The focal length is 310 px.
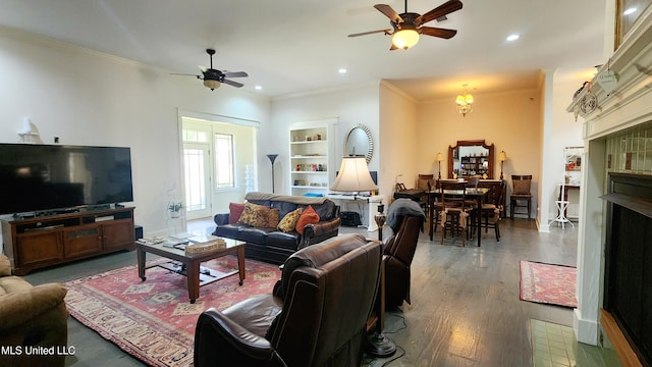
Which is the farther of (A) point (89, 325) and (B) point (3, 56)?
(B) point (3, 56)

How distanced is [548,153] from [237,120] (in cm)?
651

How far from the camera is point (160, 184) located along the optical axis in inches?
226

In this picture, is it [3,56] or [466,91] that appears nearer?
[3,56]

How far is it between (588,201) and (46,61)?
257 inches

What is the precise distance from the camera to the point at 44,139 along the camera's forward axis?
4414mm

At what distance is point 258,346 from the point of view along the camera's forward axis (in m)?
1.41

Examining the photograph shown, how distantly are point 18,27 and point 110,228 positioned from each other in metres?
2.83

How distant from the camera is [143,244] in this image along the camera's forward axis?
140 inches

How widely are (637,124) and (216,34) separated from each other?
439 centimetres

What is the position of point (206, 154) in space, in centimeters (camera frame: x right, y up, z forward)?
(-315, 76, 821)

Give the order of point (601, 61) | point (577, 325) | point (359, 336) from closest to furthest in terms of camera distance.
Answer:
point (359, 336) < point (577, 325) < point (601, 61)

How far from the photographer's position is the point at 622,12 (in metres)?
1.73

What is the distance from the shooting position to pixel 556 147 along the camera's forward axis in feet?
23.9

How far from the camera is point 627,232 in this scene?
1.98 m

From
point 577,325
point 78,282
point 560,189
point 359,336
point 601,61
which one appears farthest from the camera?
point 560,189

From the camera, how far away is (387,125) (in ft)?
23.1

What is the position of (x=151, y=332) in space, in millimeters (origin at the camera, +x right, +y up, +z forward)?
(-1412, -1206, 2520)

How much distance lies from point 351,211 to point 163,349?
190 inches

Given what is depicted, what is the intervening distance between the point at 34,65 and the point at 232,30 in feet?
9.25

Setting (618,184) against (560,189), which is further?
(560,189)

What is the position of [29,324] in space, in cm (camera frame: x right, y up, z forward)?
(-170, -81, 179)

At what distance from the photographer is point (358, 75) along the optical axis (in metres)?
6.27
